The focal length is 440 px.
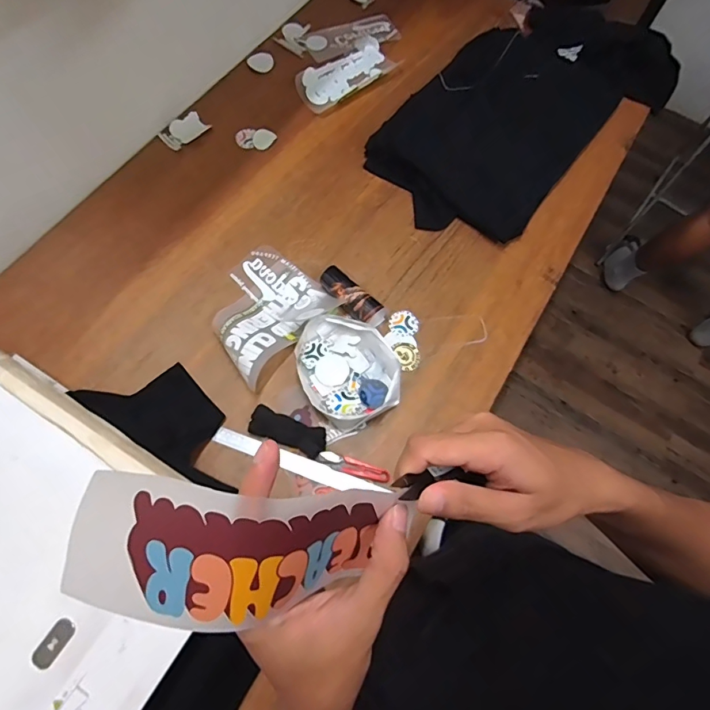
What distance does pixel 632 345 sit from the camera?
1.760 meters

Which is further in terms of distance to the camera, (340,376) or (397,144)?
(397,144)

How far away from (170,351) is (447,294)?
1.745ft

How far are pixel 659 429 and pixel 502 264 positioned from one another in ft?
3.886

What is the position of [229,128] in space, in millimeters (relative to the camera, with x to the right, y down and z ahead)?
(-285, -516, 1014)

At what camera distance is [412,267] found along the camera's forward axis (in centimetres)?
89.6

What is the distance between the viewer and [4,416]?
568 mm

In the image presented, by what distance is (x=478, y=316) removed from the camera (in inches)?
33.75

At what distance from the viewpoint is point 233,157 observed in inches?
39.07

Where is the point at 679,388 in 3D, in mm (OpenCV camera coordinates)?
(1242, 129, 1700)

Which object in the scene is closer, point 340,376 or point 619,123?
point 340,376

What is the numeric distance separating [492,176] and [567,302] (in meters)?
1.068

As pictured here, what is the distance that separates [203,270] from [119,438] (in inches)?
15.43

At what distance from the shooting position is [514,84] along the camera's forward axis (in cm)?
104.9

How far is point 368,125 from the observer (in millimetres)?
1003

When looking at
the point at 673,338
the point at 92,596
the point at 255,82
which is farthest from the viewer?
the point at 673,338

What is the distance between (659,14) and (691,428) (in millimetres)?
1879

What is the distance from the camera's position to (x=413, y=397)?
0.794 meters

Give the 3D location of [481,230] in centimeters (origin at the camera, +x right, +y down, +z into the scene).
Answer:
(26.4, -25.9, 92.6)

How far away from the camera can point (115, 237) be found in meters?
0.904

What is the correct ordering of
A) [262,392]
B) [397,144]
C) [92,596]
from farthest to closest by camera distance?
[397,144] > [262,392] > [92,596]
